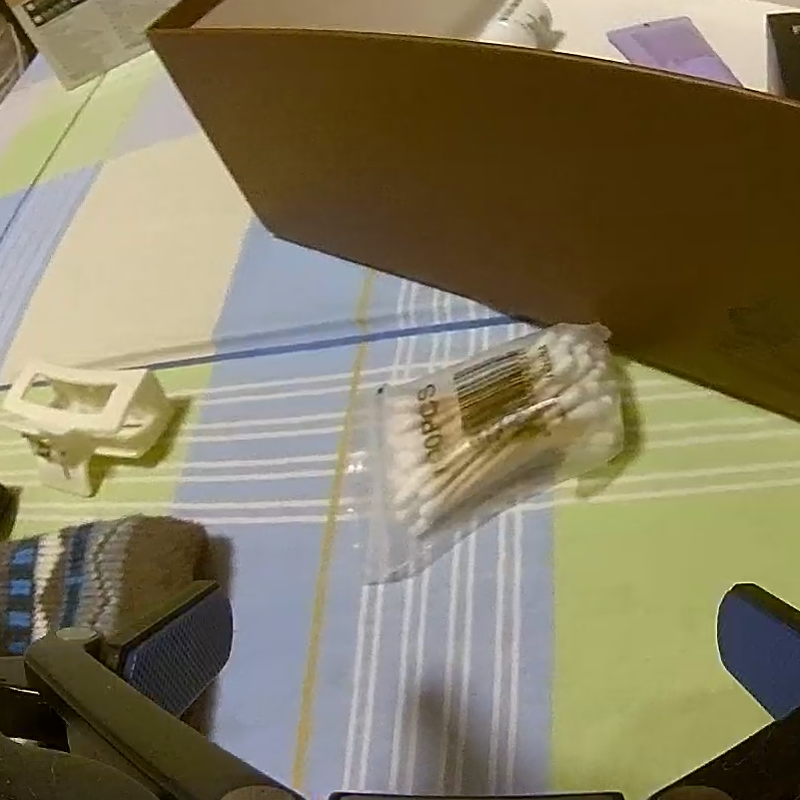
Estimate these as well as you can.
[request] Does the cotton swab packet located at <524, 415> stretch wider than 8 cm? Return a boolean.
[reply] false
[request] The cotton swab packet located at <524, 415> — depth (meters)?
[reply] 0.221 m
